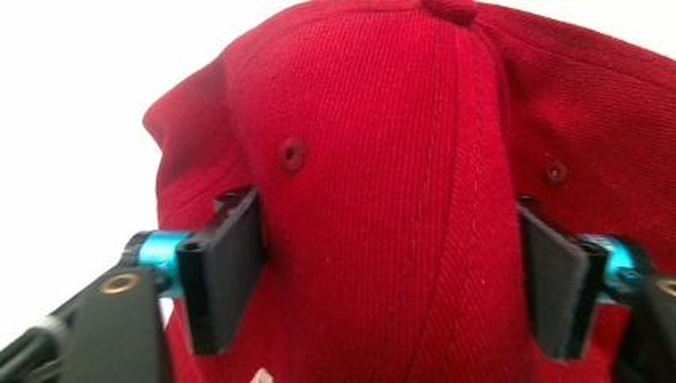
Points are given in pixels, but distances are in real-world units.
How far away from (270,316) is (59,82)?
0.211 meters

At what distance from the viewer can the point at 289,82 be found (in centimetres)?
7.9

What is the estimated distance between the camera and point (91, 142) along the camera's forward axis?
0.625 ft

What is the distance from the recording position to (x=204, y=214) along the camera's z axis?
10.5 centimetres

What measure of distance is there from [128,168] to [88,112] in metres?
0.047

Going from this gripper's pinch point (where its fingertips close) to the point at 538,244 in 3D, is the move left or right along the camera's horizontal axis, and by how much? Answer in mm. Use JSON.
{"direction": "right", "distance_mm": 35}

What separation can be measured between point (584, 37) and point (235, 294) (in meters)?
0.107

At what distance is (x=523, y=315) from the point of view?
72 millimetres

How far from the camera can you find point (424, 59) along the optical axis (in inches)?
2.95

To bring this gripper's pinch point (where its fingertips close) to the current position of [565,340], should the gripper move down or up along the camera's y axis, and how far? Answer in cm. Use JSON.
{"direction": "down", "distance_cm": 2.1}

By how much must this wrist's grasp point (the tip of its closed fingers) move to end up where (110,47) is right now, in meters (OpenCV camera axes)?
(-0.149, -0.096, 0.097)

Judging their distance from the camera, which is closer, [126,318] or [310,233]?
[126,318]

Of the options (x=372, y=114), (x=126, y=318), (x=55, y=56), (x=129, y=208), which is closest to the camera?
(x=126, y=318)

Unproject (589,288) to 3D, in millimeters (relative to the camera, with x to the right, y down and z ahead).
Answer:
(47, 18, 64)

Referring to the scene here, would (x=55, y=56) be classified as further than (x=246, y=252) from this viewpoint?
Yes

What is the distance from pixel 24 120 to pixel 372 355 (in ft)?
0.788

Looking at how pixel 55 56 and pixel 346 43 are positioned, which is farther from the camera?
pixel 55 56

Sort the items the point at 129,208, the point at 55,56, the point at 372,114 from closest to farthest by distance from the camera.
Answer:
the point at 372,114 < the point at 129,208 < the point at 55,56

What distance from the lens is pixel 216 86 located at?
0.104m

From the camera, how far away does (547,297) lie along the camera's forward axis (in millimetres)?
71

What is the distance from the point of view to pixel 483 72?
7.7cm

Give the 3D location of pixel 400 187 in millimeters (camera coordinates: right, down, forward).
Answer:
(13, -1, 69)

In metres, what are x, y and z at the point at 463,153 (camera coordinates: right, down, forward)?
(0.025, -0.007, 0.068)

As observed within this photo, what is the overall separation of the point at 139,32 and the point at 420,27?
0.205 m

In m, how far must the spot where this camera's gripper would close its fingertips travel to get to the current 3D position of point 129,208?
0.134

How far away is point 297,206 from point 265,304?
0.104 ft

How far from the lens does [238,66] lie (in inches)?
3.60
